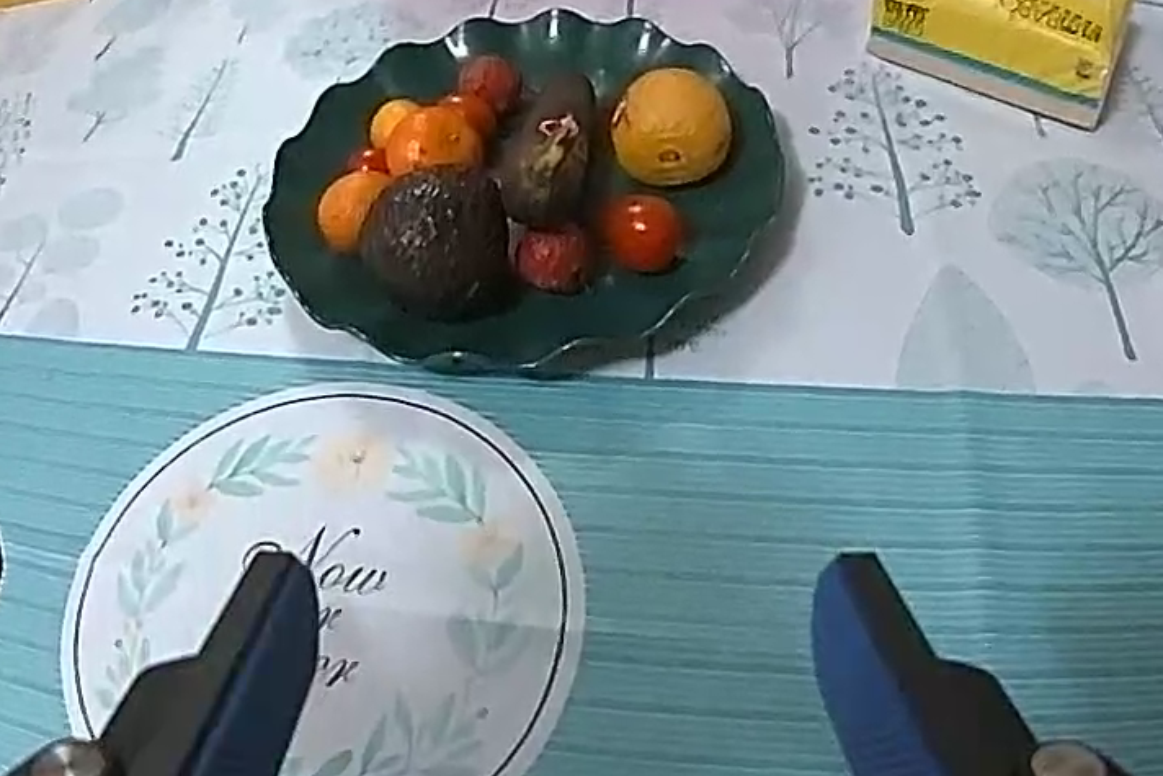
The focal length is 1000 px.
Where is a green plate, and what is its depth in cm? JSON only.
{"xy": [538, 330], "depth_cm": 41.4}
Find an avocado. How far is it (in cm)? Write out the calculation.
Position in the image: (428, 242)
Edge pixels: (428, 169), (437, 318)
Size in pixels = sqrt((437 - 428)^2 + (318 - 169)^2) = 149 px
Actual size: about 6.1 cm
Depth = focal length * actual size / size in pixels = 1000 * 6.1 / 149 = 40.9 cm
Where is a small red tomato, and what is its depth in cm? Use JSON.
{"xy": [646, 236], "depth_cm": 41.6}
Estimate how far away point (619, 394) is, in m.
0.40
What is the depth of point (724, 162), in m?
0.46
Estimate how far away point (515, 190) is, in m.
0.39
